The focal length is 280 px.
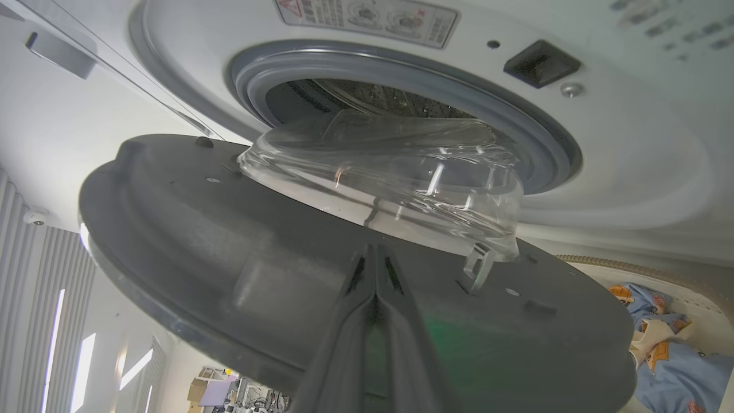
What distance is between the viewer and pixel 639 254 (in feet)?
1.127

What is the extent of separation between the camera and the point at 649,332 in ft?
1.086

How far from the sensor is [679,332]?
0.306m

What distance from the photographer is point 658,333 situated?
323mm
